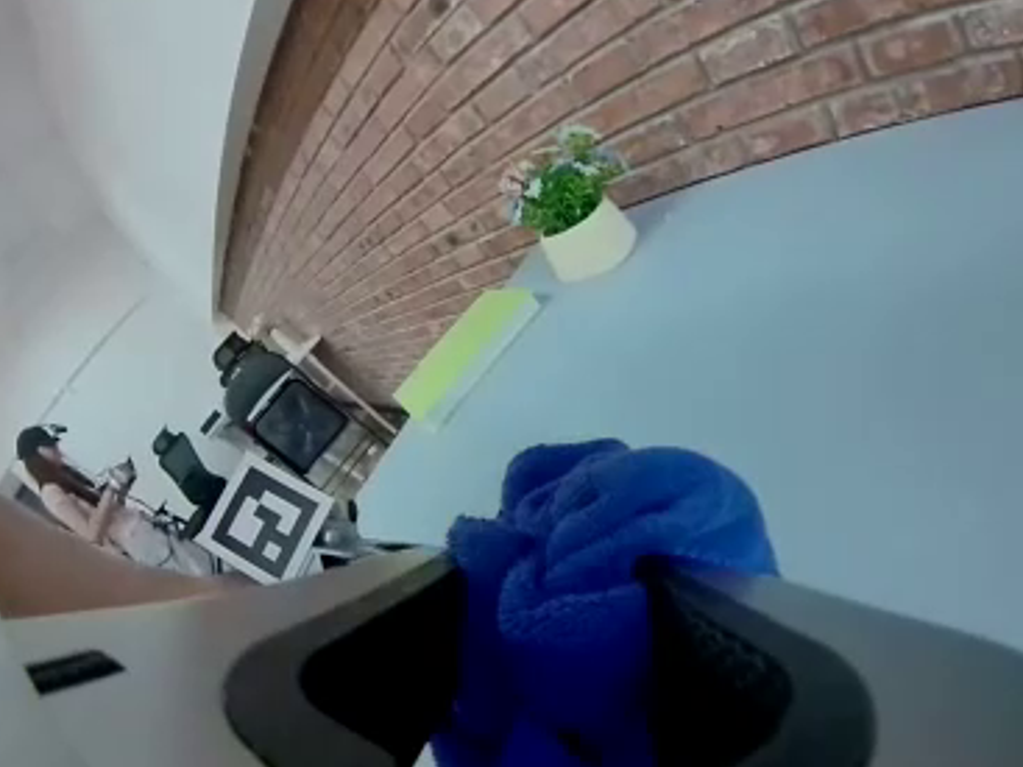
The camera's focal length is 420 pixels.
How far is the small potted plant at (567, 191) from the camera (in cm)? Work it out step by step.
Actual span: about 17.4 cm
Opposite edges: (539, 152), (618, 260)
Span in the image = sqrt((618 - 539)^2 + (260 - 152)^2) = 134 px
Distance from the camera = focal length * actual span / span in the image = 420 * 17.4 / 134 = 54.5 cm
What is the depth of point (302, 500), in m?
0.22
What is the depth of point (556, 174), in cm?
51.0
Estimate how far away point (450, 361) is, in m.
0.62
